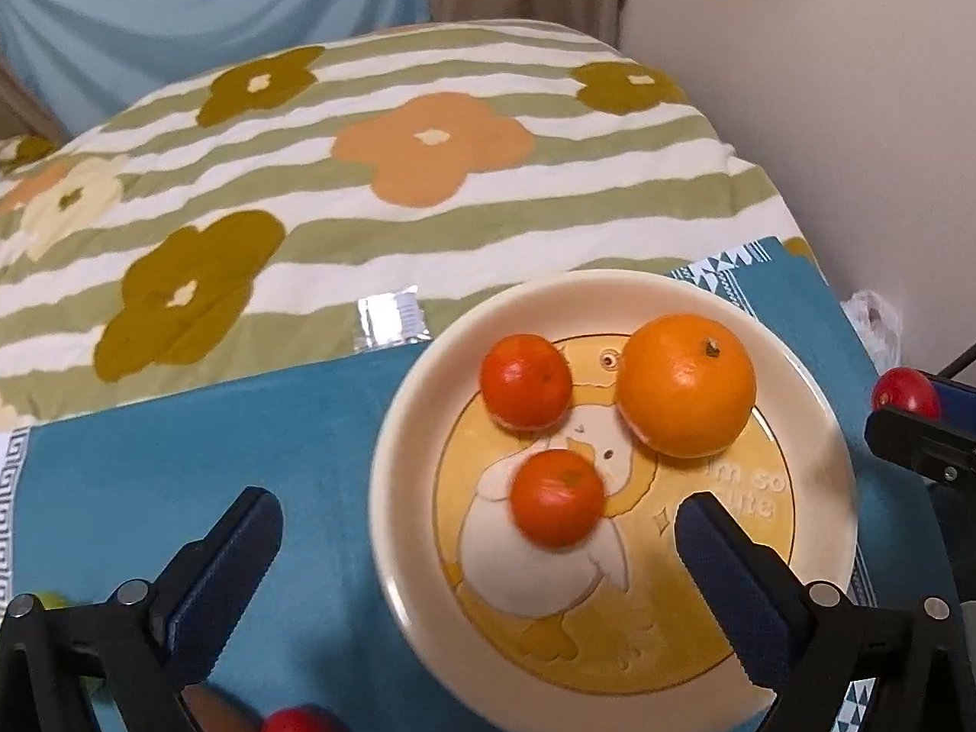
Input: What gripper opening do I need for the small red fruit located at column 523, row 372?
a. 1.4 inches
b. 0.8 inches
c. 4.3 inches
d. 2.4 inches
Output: a
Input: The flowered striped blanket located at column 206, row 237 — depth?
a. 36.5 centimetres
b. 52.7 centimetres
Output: b
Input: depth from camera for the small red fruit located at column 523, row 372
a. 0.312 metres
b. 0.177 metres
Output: b
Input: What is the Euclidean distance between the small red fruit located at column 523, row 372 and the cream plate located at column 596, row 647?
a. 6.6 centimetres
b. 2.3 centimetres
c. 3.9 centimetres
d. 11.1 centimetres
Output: d
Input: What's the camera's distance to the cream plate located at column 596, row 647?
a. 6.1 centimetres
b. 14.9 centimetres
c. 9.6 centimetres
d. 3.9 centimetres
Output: b
